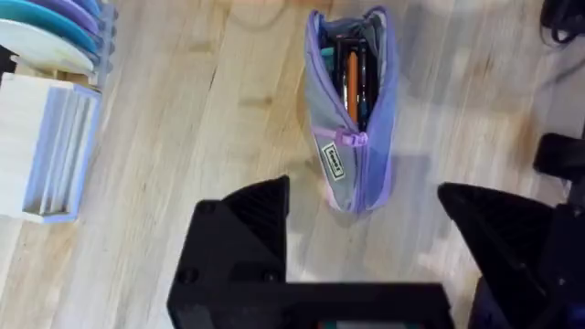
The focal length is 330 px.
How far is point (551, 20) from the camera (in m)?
0.385
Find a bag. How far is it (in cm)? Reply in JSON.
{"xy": [354, 150], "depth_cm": 33.0}
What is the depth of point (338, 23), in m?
0.385
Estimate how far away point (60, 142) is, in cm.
45.1
